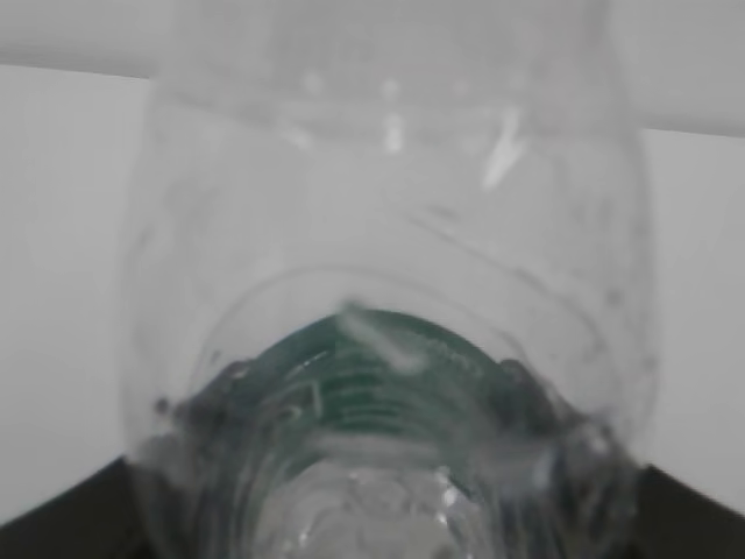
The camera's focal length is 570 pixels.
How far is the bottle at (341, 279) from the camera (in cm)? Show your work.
Real span ≈ 24.0 cm
Opposite edges: (121, 279), (651, 279)
Span in pixels = 651 − 121 = 530 px
Depth = focal length × real span ÷ span in pixels = 570 × 24.0 ÷ 530 = 25.8 cm
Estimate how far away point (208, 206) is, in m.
0.289
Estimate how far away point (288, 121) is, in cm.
35.0
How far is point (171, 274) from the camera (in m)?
0.254
